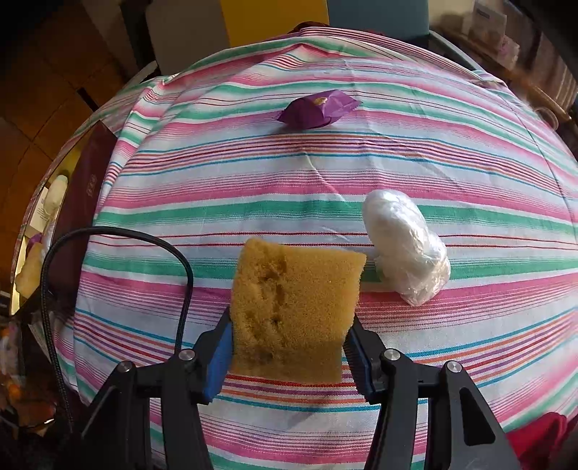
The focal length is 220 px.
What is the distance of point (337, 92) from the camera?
150 millimetres

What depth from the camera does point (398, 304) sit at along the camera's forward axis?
118 millimetres

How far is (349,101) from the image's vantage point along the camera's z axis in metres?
0.156

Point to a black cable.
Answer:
(182, 260)

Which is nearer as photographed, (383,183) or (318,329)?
(318,329)

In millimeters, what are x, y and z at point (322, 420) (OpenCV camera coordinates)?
(19, 95, 99)

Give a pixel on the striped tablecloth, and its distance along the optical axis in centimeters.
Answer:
[361,174], 15.5 centimeters

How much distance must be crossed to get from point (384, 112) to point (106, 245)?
1.017 feet

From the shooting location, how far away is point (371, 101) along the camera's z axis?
0.614 ft

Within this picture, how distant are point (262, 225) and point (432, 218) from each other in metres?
0.123

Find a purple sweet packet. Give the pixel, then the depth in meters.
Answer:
(318, 109), 0.147 meters

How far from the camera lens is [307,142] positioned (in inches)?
6.85

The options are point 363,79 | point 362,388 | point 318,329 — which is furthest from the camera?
point 363,79

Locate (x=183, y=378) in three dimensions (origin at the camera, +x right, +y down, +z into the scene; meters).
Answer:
(-0.035, 0.042, 0.060)

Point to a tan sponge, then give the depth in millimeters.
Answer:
(292, 311), 94 millimeters

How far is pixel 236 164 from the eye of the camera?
17.6 cm

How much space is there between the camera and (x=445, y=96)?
183mm

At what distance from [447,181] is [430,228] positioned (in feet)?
0.181

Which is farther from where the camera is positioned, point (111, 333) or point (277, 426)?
point (111, 333)

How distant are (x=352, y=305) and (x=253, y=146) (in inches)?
6.30

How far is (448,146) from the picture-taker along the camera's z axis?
0.154 m
